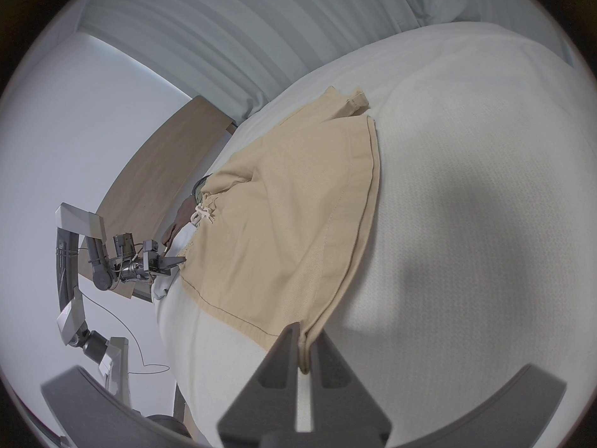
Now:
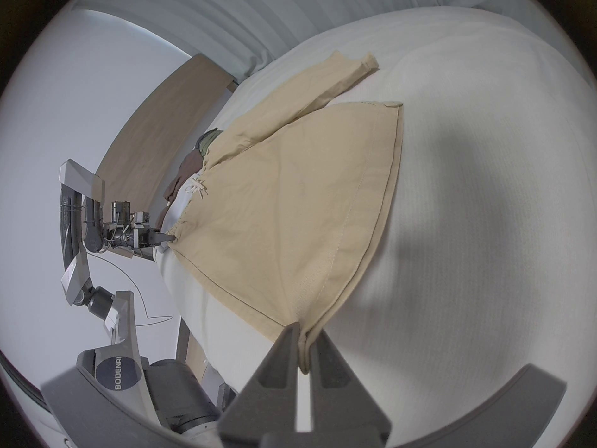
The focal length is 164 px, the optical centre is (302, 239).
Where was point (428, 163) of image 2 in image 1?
[441, 249]
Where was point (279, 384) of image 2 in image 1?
on the gripper
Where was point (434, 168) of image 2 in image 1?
[448, 256]
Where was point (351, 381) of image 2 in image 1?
on the gripper
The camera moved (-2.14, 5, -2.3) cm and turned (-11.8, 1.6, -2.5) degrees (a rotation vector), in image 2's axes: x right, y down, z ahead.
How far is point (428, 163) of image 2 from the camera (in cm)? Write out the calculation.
Same point in image 1: (441, 249)
Lens distortion: too large to triangulate
Estimated depth ~ 9.8 cm
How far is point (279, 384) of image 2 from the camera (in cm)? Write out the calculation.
Same point in image 1: it moves with the camera, so can't triangulate
Estimated depth ~ 4.8 cm
